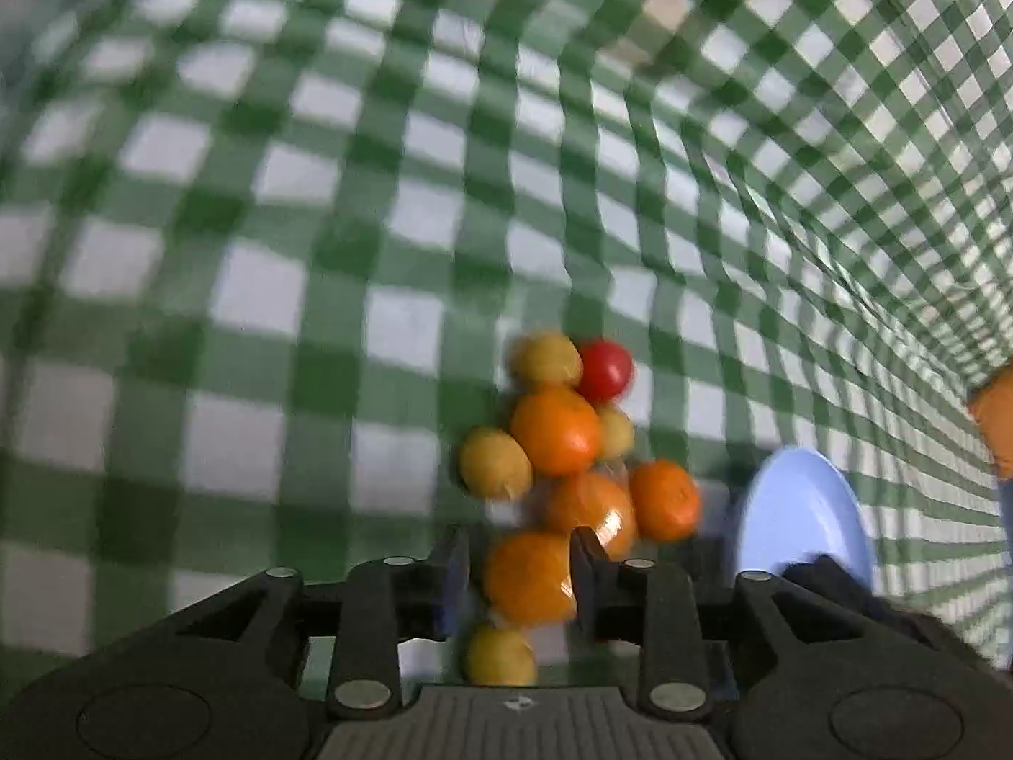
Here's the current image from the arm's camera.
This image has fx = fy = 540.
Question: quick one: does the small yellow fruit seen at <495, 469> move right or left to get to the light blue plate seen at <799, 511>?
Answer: right

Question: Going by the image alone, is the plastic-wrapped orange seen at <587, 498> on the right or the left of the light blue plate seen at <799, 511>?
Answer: left

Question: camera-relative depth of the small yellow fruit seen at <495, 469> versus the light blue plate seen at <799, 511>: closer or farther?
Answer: closer

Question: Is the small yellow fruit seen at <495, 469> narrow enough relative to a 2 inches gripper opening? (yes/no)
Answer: yes

